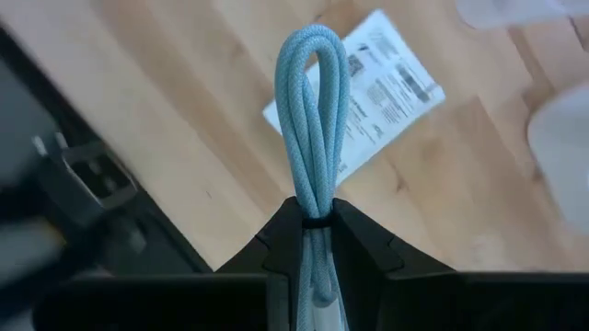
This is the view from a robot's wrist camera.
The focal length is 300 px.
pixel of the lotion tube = lotion tube not visible
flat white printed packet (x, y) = (391, 87)
